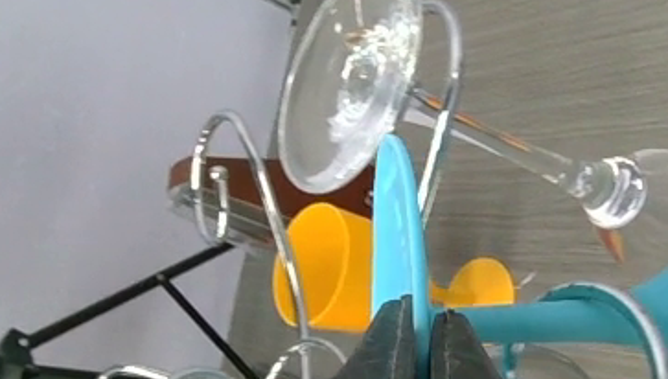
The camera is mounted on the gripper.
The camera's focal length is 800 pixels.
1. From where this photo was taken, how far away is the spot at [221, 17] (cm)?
approximately 100 centimeters
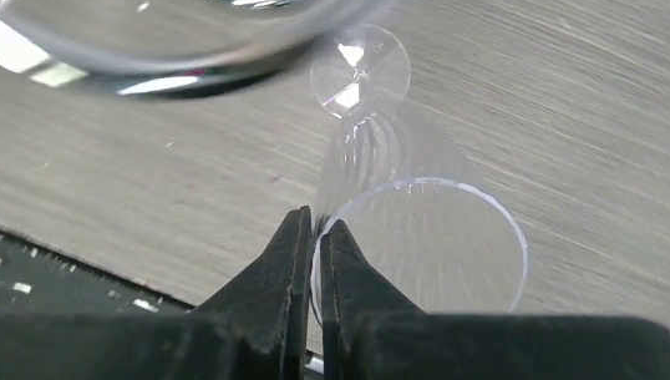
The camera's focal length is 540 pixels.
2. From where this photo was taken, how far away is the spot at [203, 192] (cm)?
approximately 39 centimeters
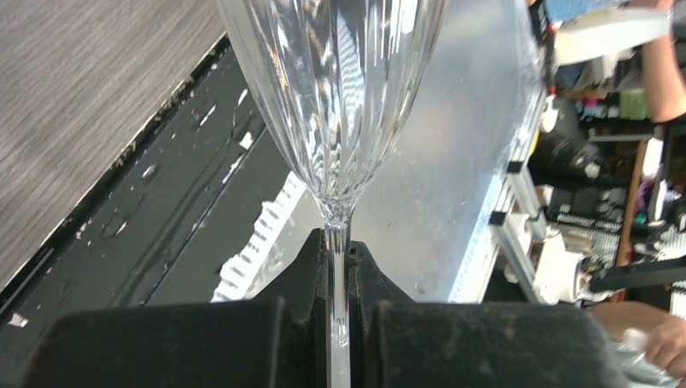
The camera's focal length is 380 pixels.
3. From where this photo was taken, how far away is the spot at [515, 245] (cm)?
approximately 71 centimeters
